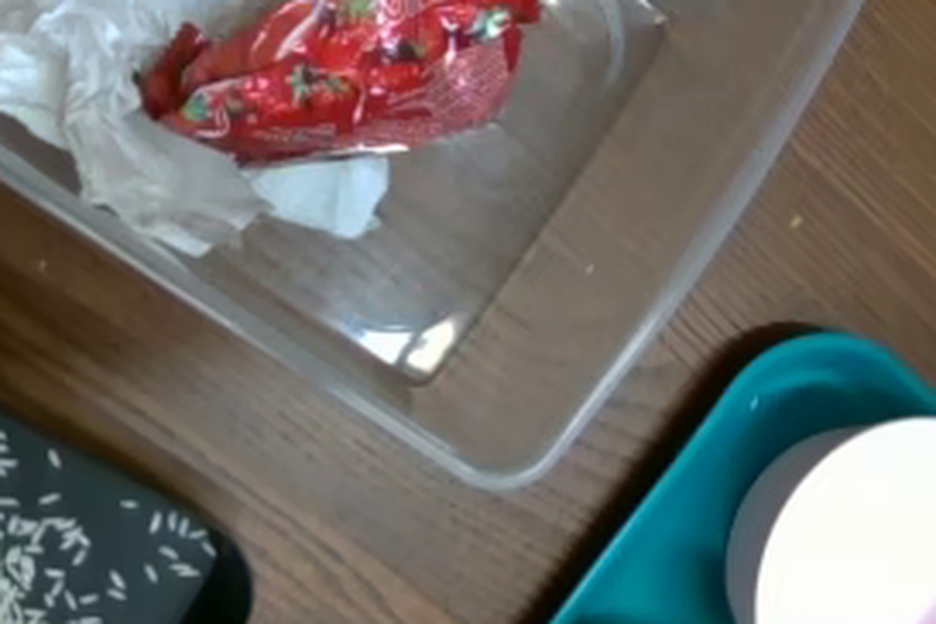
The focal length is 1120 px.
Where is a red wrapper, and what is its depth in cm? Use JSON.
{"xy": [368, 66], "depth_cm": 31.0}
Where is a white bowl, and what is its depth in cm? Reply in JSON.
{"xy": [896, 546], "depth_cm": 41.9}
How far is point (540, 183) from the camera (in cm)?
38.8
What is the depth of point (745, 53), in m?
0.337
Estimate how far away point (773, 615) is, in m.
0.410
